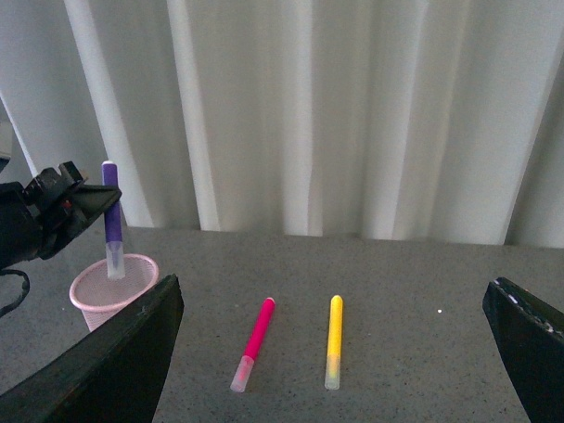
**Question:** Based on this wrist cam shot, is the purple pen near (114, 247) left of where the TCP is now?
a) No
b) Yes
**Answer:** b) Yes

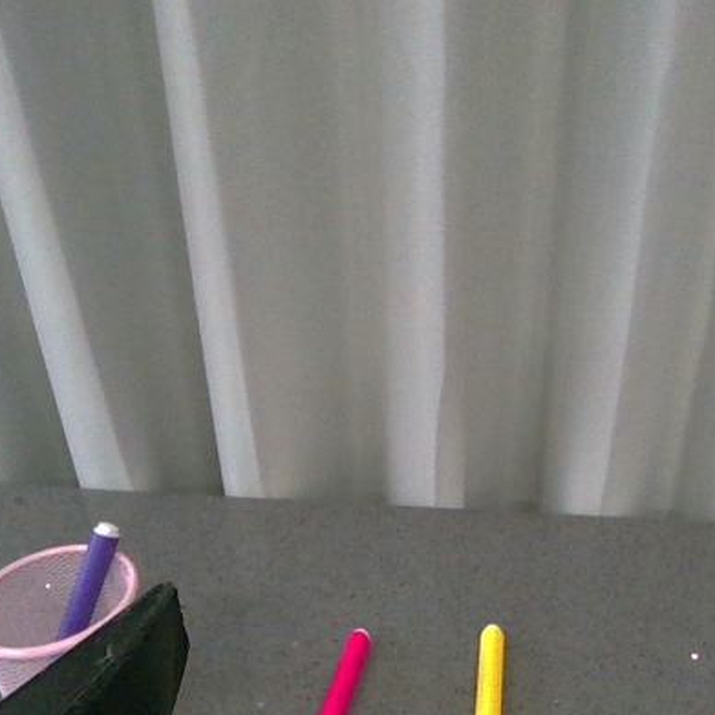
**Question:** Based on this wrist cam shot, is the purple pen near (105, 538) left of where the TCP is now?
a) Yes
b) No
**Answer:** a) Yes

